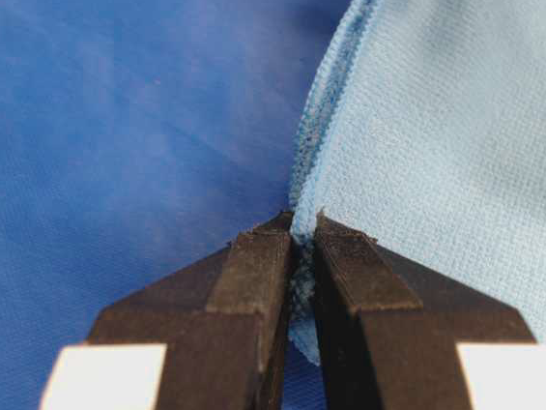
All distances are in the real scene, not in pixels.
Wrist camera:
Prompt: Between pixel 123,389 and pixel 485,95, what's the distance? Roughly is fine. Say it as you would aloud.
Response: Fifteen centimetres.

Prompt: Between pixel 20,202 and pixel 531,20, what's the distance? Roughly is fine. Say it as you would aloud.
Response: Seventeen centimetres.

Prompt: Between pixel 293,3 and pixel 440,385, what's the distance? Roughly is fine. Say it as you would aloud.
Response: Seventeen centimetres.

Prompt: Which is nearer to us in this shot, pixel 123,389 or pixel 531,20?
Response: Pixel 123,389.

